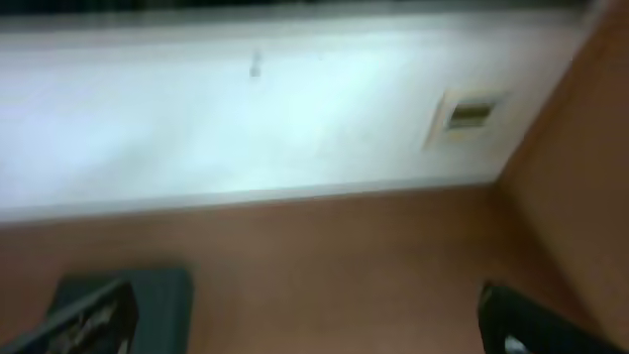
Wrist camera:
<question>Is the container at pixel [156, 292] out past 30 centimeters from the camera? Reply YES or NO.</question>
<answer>YES</answer>
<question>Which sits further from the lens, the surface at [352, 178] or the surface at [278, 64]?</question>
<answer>The surface at [352, 178]</answer>
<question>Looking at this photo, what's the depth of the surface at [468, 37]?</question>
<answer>53 centimeters</answer>
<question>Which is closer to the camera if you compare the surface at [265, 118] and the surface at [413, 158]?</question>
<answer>The surface at [265, 118]</answer>
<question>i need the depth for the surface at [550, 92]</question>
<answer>65 centimeters</answer>
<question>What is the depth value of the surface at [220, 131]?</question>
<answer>62 centimeters</answer>
